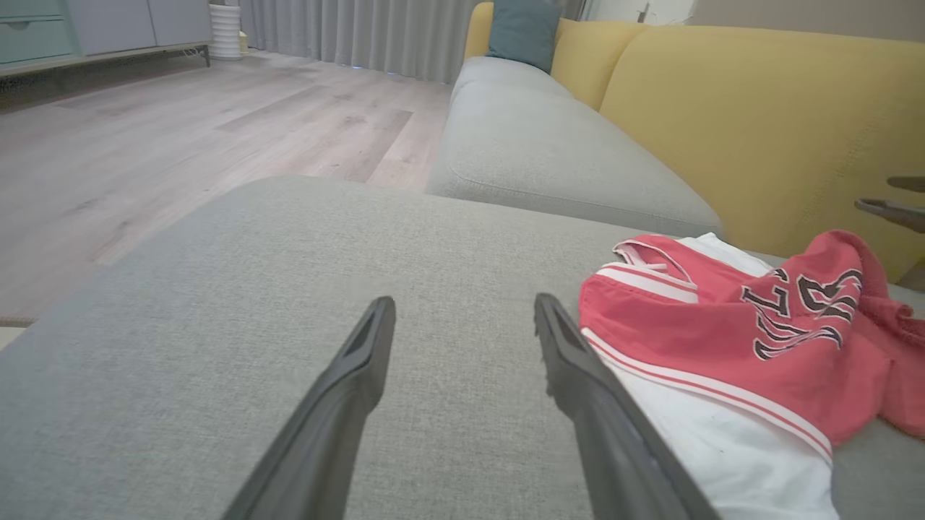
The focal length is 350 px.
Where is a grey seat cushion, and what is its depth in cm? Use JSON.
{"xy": [535, 154], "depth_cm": 67.1}
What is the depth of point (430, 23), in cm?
306.9
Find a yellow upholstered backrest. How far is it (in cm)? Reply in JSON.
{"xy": [778, 113], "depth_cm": 61.9}
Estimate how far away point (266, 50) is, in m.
3.212
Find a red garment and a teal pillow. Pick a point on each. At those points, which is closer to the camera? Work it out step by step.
Red garment: pixel (791, 341), depth ≈ 24.7 cm
Teal pillow: pixel (525, 19), depth ≈ 228.4 cm
Comparison: 24.7 < 228.4
Closer to the camera: red garment
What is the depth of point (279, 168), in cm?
125.9
